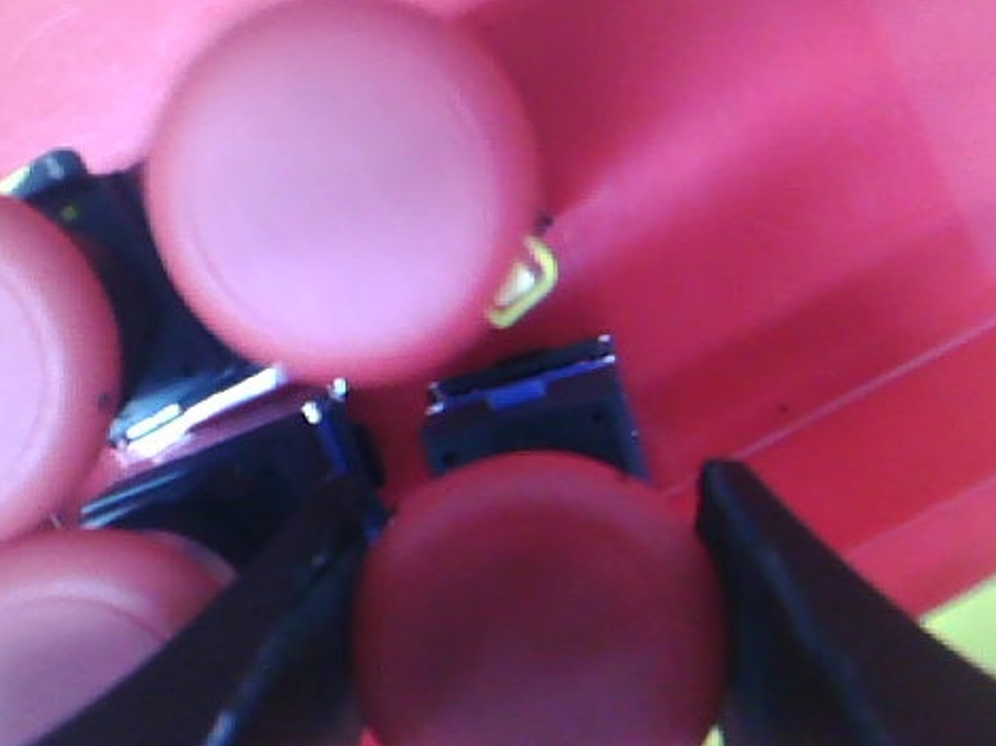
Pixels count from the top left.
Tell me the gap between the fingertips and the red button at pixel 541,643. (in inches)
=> 0.8
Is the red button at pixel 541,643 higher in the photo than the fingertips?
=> no
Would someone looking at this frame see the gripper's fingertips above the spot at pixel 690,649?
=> yes
